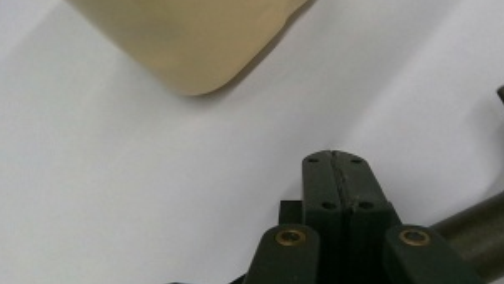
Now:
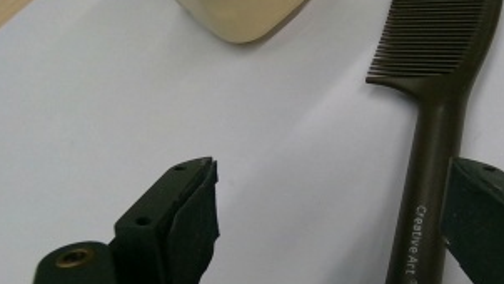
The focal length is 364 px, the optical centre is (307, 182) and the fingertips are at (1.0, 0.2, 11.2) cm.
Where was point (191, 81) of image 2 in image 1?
[134, 149]
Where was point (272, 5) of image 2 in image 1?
[237, 41]
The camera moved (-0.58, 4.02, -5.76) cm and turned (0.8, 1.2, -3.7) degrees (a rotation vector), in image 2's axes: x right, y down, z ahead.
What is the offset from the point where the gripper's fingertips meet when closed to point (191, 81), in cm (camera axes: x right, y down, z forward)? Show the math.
Match in image 1: (134, 149)
Lens distortion: small
Without the rotation = (134, 149) rotated by (-0.8, -1.2, 3.7) degrees = (127, 142)
Shift in x = 127 - 191 = -64 px
Pixels from centre = 127 - 307 = -180 px
Depth = (focal length × move right - pixels from centre × move ahead) / shift = (364 × (-0.58) - (-180) × (-5.76)) / (-64) = (-211.12 - 1036.8) / (-64) = -1247.92 / (-64) = 19.5 cm
Right of the camera = (x - centre x) × depth / focal length = (191 - 307) × 19.5 / 364 = -6.2 cm
Down from the camera = (y - centre y) × depth / focal length = (81 - 182) × 19.5 / 364 = -5.4 cm
Offset = (right, down, depth) - fingertips = (-6.2, -5.4, 19.5) - (1.0, 0.2, 11.2) = (-7.2, -5.6, 8.3) cm
Between the fingers? no
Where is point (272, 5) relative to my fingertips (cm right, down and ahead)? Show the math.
Match in image 1: (237, 41)
Lens distortion: small
Without the rotation = (237, 41) rotated by (-0.8, -1.2, 3.7) degrees = (239, 42)
Shift in y = 42 - 5 = 37 px
Pixels from centre = 42 - 182 = -140 px
Depth = (focal length × move down - pixels from centre × move ahead) / shift = (364 × 4.02 - (-140) × (-5.76)) / 37 = (1463.28 - 806.4) / 37 = 656.88 / 37 = 17.8 cm
Right of the camera = (x - centre x) × depth / focal length = (272 - 307) × 17.8 / 364 = -1.7 cm
Down from the camera = (y - centre y) × depth / focal length = (5 - 182) × 17.8 / 364 = -8.7 cm
Offset = (right, down, depth) - fingertips = (-1.7, -8.7, 17.8) - (1.0, 0.2, 11.2) = (-2.7, -8.9, 6.6) cm
Between the fingers? no
